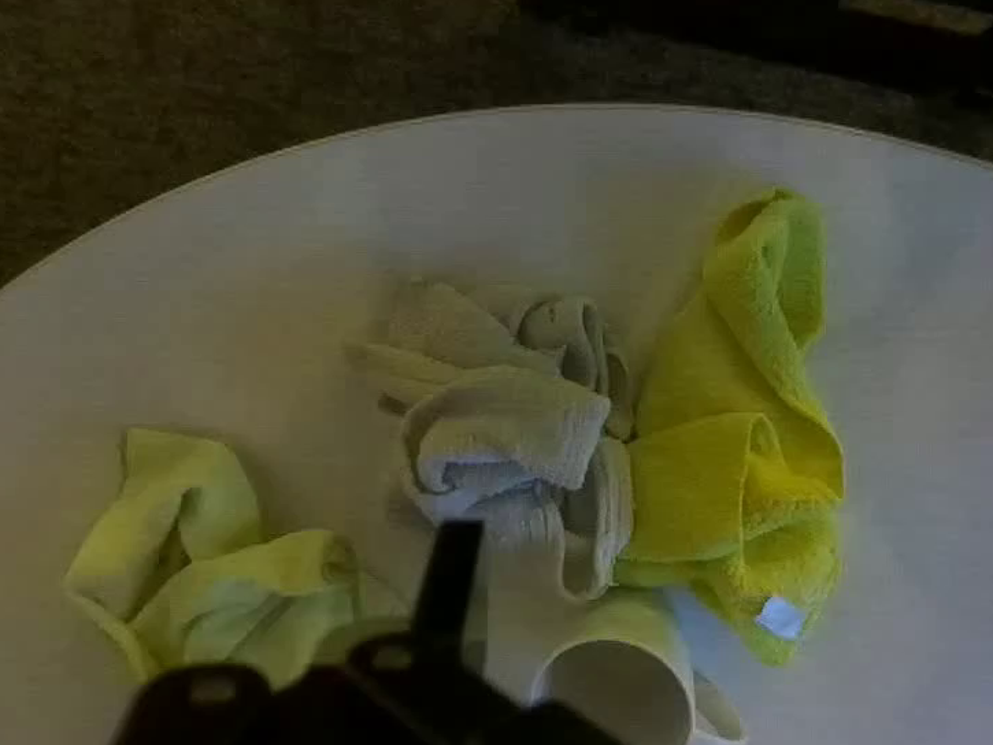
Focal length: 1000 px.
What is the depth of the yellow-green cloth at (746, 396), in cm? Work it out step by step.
Physical size ≈ 22.0 cm
Opposite edges: (722, 616), (769, 194)
Apparent size = √((769 − 722)² + (616 − 194)²) = 425 px
Distance = focal length × physical size ÷ apparent size = 1000 × 22.0 ÷ 425 = 51.8 cm
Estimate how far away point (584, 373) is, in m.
0.550
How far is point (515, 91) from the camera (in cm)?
123.3
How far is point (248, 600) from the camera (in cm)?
56.4
